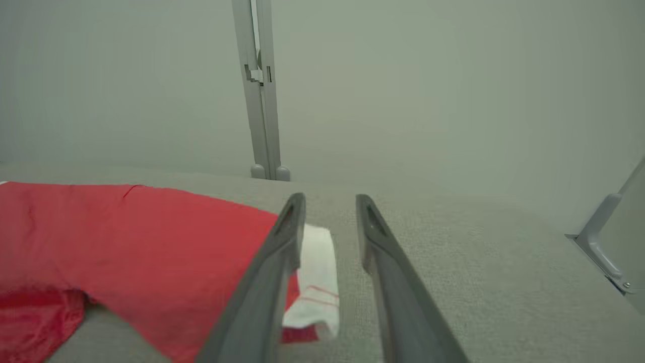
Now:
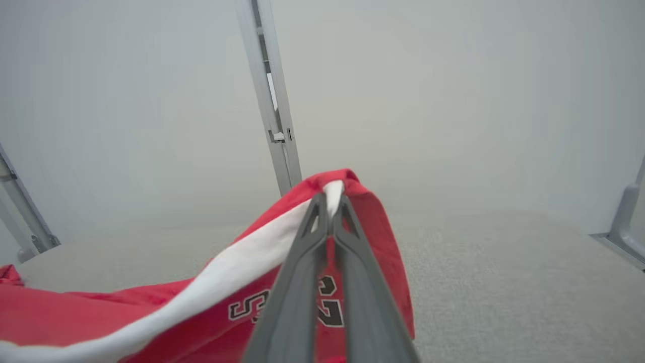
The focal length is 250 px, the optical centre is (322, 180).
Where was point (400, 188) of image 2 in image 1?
[384, 157]
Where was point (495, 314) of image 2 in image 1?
[464, 328]
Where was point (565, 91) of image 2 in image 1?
[584, 80]
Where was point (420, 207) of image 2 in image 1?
[401, 180]
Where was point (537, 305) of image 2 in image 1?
[514, 324]
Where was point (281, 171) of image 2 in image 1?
[256, 117]
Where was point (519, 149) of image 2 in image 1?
[518, 136]
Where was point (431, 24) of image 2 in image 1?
out of view
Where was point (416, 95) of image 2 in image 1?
[424, 52]
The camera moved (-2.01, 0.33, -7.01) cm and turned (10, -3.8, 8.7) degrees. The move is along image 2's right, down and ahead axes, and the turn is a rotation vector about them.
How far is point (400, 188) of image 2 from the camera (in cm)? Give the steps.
Same point in image 1: (384, 157)
Lens distortion: small
With the camera's turn undone = (384, 157) rotated by (-10, 3.8, -8.7) degrees = (401, 190)
Disparity in y = 190 - 188 = 2 px, too small to triangulate
Depth ≈ 71.4 cm
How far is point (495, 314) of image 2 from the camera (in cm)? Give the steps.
Same point in image 1: (464, 328)
Lens distortion: small
With the camera's turn undone = (464, 328) rotated by (-10, 3.8, -8.7) degrees = (536, 373)
Disparity in y = 373 - 314 = 59 px
Pixels from centre = 373 - 180 = 193 px
Depth = (focal length × move down - pixels from centre × move ahead) / disparity = (250 × 0.33 - 193 × (-7.01)) / 59 = (82.5 - (-1352.93)) / 59 = 1435.43 / 59 = 24.3 cm
